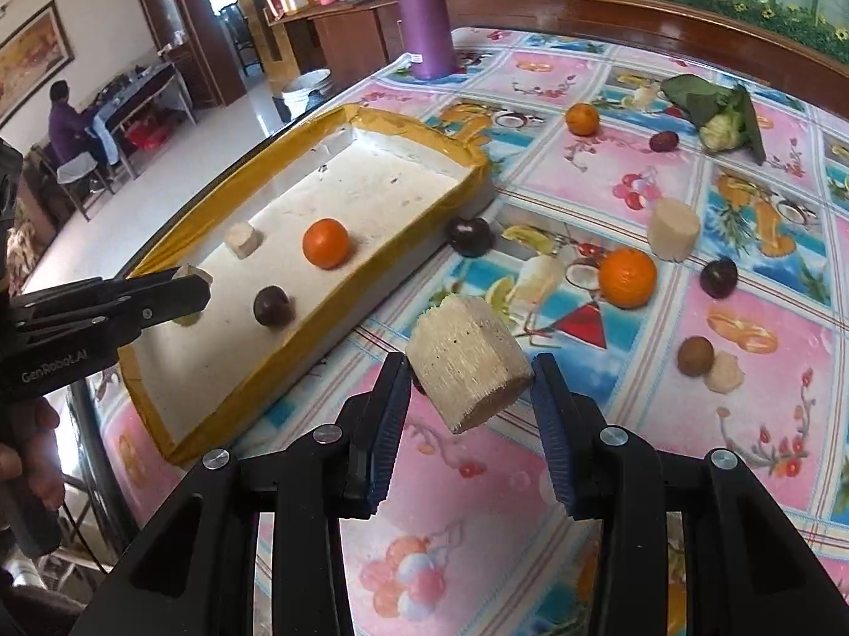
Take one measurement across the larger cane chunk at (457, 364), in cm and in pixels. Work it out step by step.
Physical size ≈ 3.2 cm
Opposite edges: (422, 388), (509, 331)
Size in the image = √((509 − 422)² + (388 − 331)²) = 104 px
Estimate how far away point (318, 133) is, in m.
0.331
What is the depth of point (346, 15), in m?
1.269
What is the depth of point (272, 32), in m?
1.688
